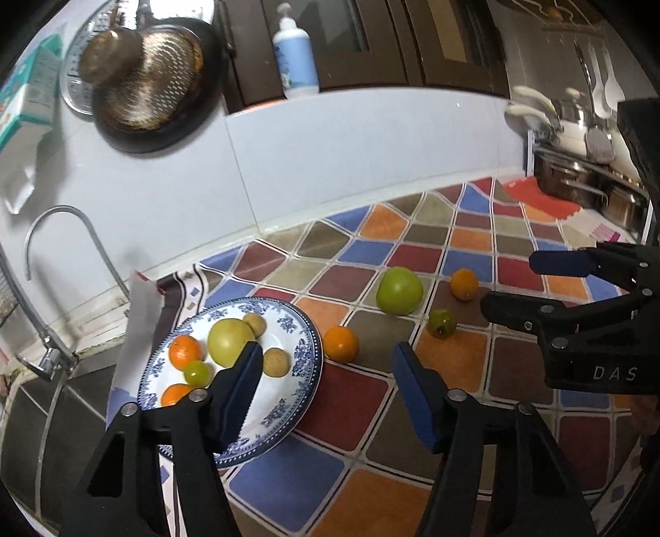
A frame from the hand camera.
the surface at (151, 347) range from camera: 29.2 centimeters
the surface at (308, 170) range from camera: 38.5 centimeters
the surface at (159, 410) range from camera: 6.6 centimeters
